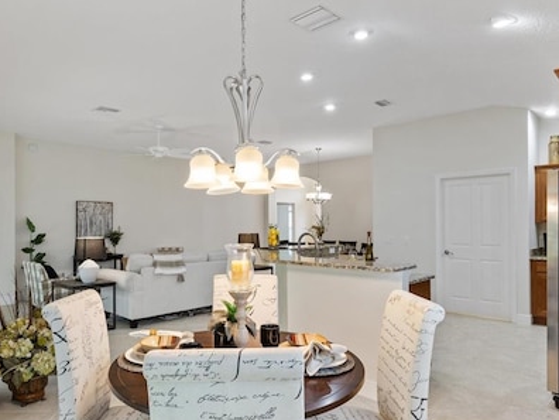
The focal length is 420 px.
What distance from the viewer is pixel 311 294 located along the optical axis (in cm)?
367

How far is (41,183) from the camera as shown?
717 centimetres

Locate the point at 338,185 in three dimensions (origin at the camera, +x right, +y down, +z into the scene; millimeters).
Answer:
(1373, -560, 10356)

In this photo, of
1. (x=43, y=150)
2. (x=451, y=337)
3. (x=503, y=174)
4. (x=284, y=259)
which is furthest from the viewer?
(x=43, y=150)

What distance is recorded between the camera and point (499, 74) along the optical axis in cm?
460

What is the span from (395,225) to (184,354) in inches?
241

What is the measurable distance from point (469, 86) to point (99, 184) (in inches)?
254

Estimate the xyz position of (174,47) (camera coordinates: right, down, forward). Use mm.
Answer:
(-928, -1408, 3662)

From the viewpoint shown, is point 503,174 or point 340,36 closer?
point 340,36

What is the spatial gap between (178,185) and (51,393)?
661cm

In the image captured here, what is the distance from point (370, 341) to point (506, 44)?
2.78 m

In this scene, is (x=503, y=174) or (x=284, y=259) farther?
(x=503, y=174)

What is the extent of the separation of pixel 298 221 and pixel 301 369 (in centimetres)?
1098

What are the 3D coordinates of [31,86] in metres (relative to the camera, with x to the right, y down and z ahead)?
(-2.75, -1.35, 4.48)

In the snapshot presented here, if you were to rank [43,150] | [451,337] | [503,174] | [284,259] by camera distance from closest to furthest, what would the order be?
[284,259] < [451,337] < [503,174] < [43,150]

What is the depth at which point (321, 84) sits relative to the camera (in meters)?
4.76

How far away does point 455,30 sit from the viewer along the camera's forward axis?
3.56 m

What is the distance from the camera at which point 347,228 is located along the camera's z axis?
399 inches

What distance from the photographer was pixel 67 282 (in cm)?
502

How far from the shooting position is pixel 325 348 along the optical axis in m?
1.76

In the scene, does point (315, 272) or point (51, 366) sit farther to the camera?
point (315, 272)

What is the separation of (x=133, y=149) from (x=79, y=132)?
1468 mm

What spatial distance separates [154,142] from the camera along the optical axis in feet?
24.6
